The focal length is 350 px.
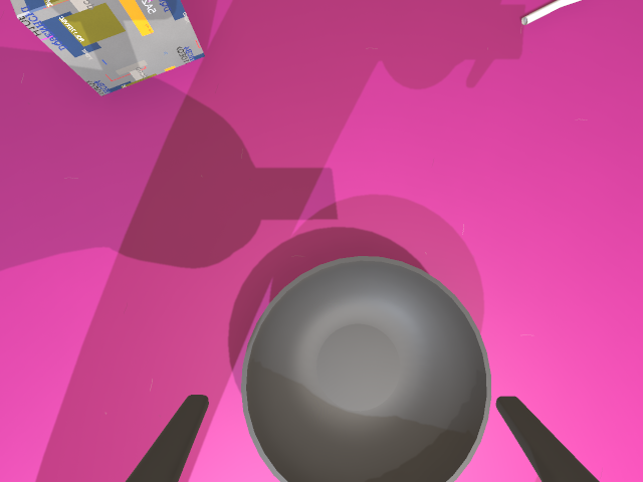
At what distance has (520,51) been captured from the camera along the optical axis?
0.295 meters

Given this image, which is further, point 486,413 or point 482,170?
point 482,170

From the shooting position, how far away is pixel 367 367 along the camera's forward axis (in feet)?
0.831

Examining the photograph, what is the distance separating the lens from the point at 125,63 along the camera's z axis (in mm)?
256

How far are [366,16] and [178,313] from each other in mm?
280

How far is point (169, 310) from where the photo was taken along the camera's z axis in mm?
257

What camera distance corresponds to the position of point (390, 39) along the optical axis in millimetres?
292

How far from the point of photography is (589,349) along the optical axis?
26.5cm

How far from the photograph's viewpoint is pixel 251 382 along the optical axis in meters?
0.220

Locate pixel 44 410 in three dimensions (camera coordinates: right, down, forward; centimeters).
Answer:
(-19.1, 11.7, 24.5)

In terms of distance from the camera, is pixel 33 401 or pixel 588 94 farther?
pixel 588 94

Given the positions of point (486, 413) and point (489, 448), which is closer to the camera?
point (486, 413)

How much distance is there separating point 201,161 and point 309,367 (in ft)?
0.570

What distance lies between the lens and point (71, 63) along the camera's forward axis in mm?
237

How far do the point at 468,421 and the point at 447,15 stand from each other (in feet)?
1.021

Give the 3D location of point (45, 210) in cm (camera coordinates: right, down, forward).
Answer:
(-20.4, -2.3, 26.3)

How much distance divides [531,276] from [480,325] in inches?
2.19

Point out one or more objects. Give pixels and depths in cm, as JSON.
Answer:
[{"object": "bowl", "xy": [366, 377], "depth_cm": 25.2}]
